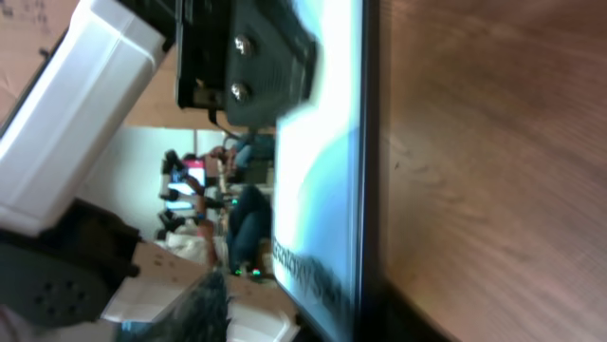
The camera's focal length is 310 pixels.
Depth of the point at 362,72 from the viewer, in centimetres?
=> 8.4 cm
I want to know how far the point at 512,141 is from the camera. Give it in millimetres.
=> 270 mm
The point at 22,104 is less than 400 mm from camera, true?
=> yep
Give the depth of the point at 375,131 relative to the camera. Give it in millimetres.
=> 84 mm
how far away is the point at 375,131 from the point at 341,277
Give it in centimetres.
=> 4.1 cm
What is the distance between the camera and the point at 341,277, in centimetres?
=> 8.6 cm
